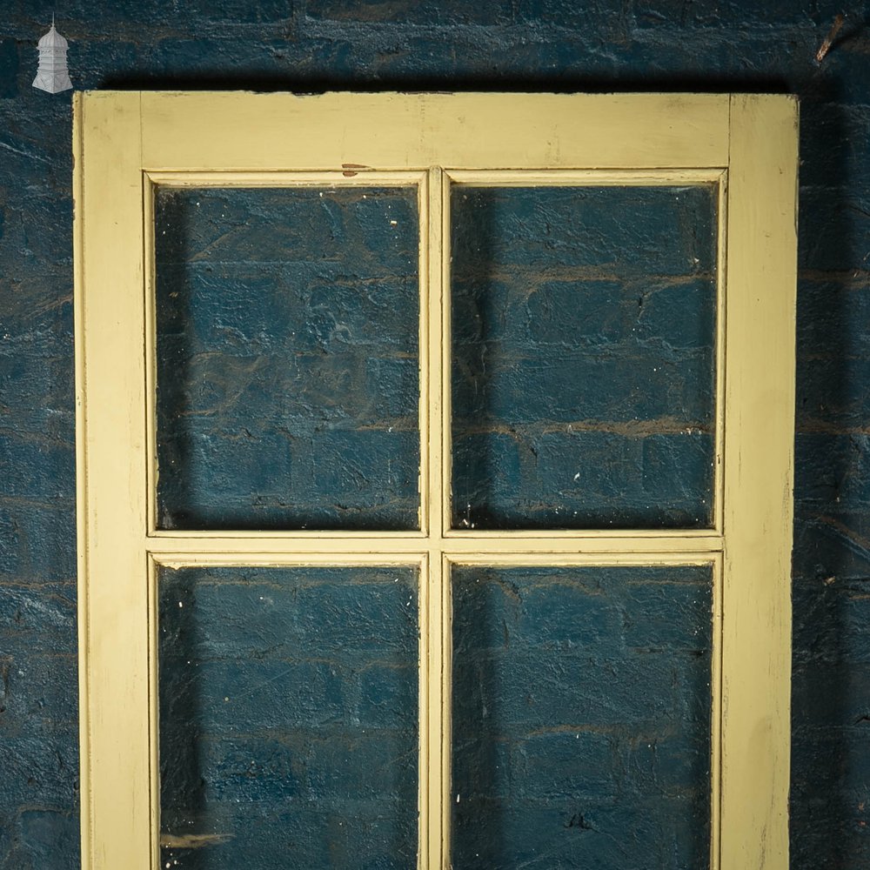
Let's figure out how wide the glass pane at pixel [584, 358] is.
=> 0.25 m
